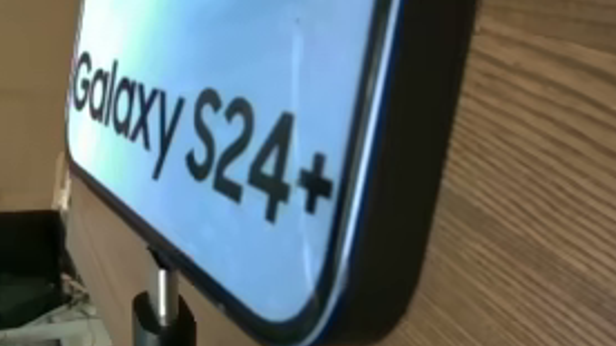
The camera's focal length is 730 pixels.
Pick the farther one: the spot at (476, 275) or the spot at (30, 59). spot at (30, 59)
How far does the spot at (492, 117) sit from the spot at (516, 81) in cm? 1.8
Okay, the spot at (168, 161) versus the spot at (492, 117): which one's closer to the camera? spot at (168, 161)
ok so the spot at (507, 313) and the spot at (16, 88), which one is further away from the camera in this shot spot at (16, 88)
